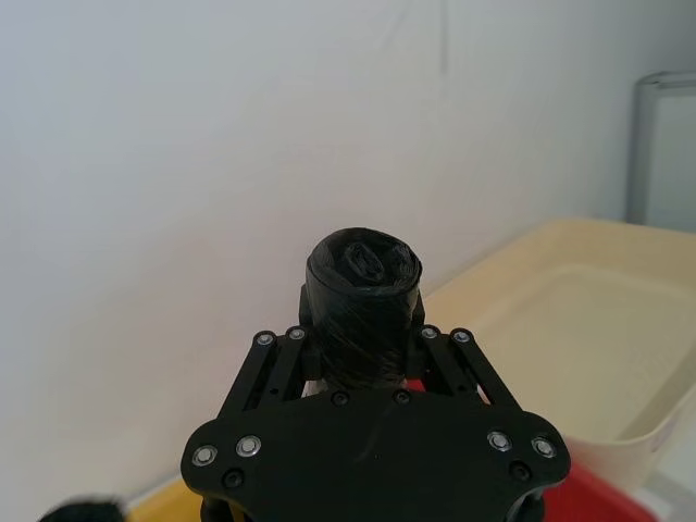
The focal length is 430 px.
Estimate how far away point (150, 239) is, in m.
0.343
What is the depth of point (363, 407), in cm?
11.1
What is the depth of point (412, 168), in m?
0.466
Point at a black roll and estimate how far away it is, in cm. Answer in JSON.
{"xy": [363, 272], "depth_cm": 15.6}
